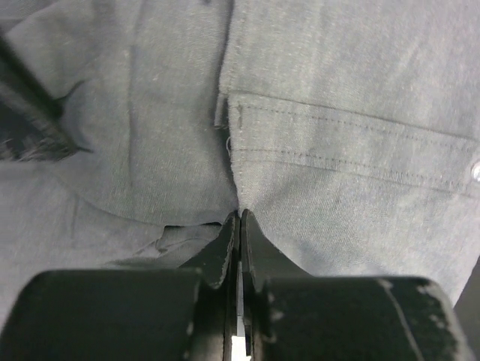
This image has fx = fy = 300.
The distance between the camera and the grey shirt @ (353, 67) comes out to 154 millimeters.
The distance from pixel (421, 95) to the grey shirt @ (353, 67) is 43 millimeters.
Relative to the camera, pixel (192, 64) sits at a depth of 144 millimeters.
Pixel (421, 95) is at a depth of 162 millimeters.
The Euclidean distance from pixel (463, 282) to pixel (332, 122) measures 153 millimeters.
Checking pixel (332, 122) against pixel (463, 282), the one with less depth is pixel (332, 122).
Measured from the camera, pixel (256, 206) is 158 millimeters away.
